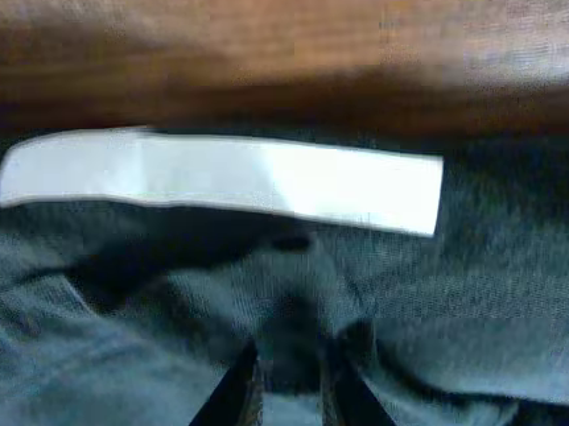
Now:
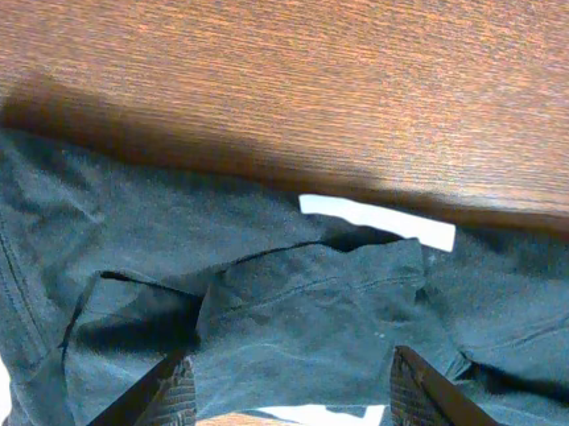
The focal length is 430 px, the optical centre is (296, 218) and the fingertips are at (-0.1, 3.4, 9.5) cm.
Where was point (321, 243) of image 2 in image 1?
[63, 272]
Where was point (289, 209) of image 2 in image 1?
out of view
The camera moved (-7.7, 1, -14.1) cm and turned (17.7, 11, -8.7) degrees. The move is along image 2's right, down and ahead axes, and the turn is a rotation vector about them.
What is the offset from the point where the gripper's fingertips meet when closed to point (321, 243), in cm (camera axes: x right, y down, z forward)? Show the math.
Match in image 1: (63, 272)
Lens distortion: small
Corrected for the turn = (63, 272) rotated by (-17.7, -11, 8.7) degrees = (-104, 383)
Disparity in x = -104 - 321 = -425 px
Pixels from centre = -104 - 296 = -400 px
Depth = (focal length × move right - pixels from centre × move ahead) / disparity = (430 × (-7.7) - (-400) × (-14.1)) / (-425) = (-3311 - 5640) / (-425) = -8951 / (-425) = 21.1 cm
Right of the camera = (x - centre x) × depth / focal length = (321 - 296) × 21.1 / 430 = 1.2 cm
Down from the camera = (y - centre y) × depth / focal length = (243 - 218) × 21.1 / 430 = 1.2 cm
Offset = (right, down, depth) - fingertips = (1.2, 1.2, 21.1) - (-0.1, 3.4, 9.5) = (1.3, -2.2, 11.6) cm
Would the fingertips close on that exact spot? no
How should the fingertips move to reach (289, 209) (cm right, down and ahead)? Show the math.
Match in image 1: out of view, so can't triangulate
Depth by eye ≈ 20.4 cm
Right of the camera = (x - centre x) × depth / focal length = (289 - 296) × 20.4 / 430 = -0.3 cm
Down from the camera = (y - centre y) × depth / focal length = (209 - 218) × 20.4 / 430 = -0.4 cm
Offset = (right, down, depth) - fingertips = (-0.3, -0.4, 20.4) - (-0.1, 3.4, 9.5) = (-0.2, -3.8, 10.9) cm
Would the fingertips close on that exact spot? no
